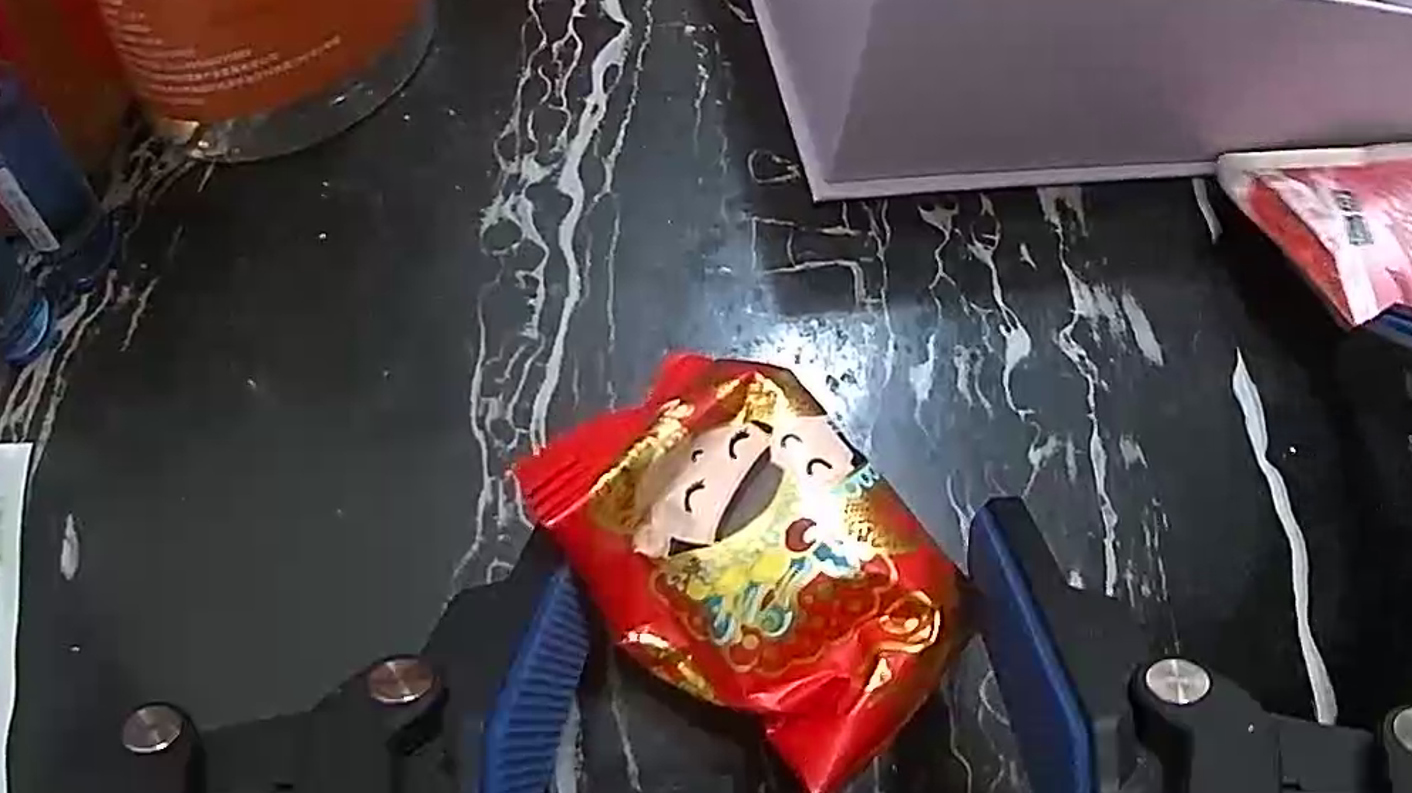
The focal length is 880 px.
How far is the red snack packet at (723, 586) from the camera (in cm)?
11.3
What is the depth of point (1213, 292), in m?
0.180
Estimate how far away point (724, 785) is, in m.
0.114
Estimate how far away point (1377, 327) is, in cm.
15.3
